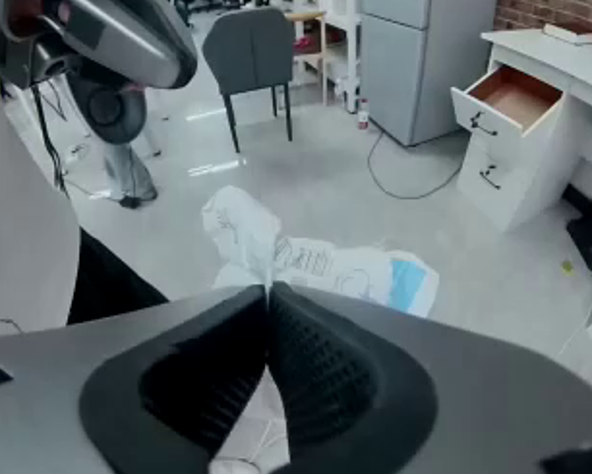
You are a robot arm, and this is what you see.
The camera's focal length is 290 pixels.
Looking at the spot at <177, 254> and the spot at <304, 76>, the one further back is the spot at <304, 76>.
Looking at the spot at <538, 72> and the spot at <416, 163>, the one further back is the spot at <416, 163>.
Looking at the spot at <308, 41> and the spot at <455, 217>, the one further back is the spot at <308, 41>.
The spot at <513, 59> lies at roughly 0.82 metres from the camera.
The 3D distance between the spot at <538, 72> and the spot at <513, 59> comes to 0.12 metres.
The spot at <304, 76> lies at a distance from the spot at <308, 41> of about 0.68 metres.
